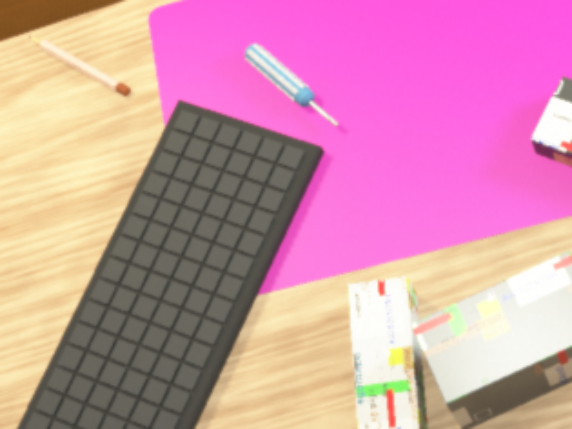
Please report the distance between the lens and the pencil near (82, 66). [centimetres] 144
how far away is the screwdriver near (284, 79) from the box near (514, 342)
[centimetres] 32
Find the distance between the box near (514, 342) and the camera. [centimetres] 118
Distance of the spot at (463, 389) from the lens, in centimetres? 118
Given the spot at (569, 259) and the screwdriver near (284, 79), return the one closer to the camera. spot at (569, 259)
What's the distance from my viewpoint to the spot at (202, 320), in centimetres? 131
